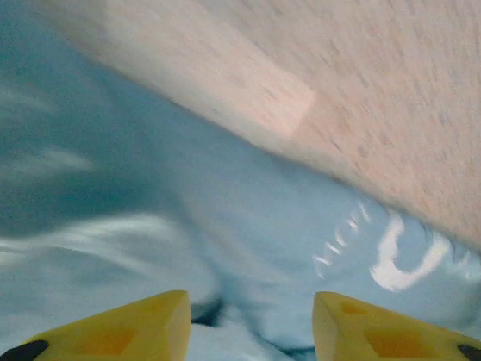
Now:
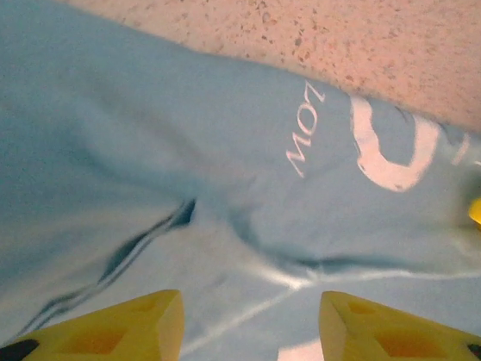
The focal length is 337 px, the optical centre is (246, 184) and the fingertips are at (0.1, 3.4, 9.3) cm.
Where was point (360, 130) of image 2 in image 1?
[386, 244]
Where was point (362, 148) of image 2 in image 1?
[380, 258]
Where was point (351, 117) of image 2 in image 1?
[383, 235]
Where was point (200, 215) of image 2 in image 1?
[223, 312]
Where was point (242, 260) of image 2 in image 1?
[245, 351]
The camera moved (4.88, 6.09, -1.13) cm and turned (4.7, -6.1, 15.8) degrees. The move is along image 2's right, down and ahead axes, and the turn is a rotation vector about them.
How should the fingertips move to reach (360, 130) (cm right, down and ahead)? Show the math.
Match in image 1: (386, 244)
Lens distortion: small
Corrected for the turn = (386, 244) rotated by (-4.7, 6.1, -15.8) degrees = (448, 228)
Parallax in y = 228 - 130 = 98 px
Pixels from centre = 228 - 184 = 44 px
Depth = (focal length × move down - pixels from centre × move ahead) / parallax = (337 × 6.09 - 44 × (-1.13)) / 98 = (2052.33 - (-49.72)) / 98 = 2102.05 / 98 = 21.4 cm
Right of the camera = (x - centre x) × depth / focal length = (360 - 246) × 21.4 / 337 = 7.2 cm
Down from the camera = (y - centre y) × depth / focal length = (130 - 184) × 21.4 / 337 = -3.4 cm
Offset = (right, down, depth) - fingertips = (7.2, -3.4, 21.4) - (0.1, 3.4, 9.3) = (7.1, -6.8, 12.1) cm
Is that point where the fingertips would close? no
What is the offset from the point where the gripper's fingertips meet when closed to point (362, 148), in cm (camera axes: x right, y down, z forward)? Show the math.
Match in image 1: (380, 258)
Lens distortion: small
Corrected for the turn = (380, 258) rotated by (-4.7, 6.1, -15.8) degrees = (447, 244)
Parallax in y = 244 - 148 = 96 px
Pixels from centre = 244 - 184 = 60 px
Depth = (focal length × move down - pixels from centre × move ahead) / parallax = (337 × 6.09 - 60 × (-1.13)) / 96 = (2052.33 - (-67.8)) / 96 = 2120.13 / 96 = 22.1 cm
Right of the camera = (x - centre x) × depth / focal length = (362 - 246) × 22.1 / 337 = 7.6 cm
Down from the camera = (y - centre y) × depth / focal length = (148 - 184) × 22.1 / 337 = -2.4 cm
Offset = (right, down, depth) - fingertips = (7.6, -2.4, 22.1) - (0.1, 3.4, 9.3) = (7.5, -5.8, 12.8) cm
Is that point where the fingertips would close? no
